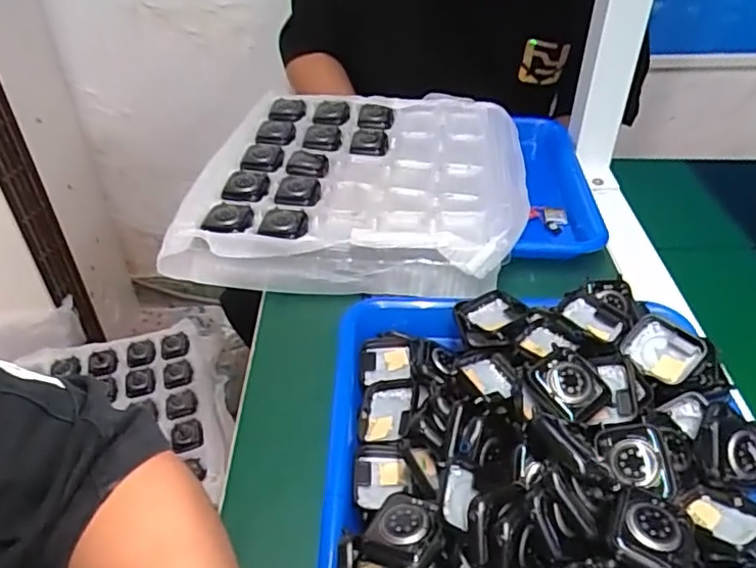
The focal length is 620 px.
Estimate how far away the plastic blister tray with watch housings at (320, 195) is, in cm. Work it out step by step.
Endpoints: (183, 199), (529, 206)
Physical size ≈ 33.3 cm
Size in pixels = sqrt((529 - 183)^2 + (206 - 199)^2) = 346 px
Depth = focal length * physical size / size in pixels = 620 * 33.3 / 346 = 59.7 cm
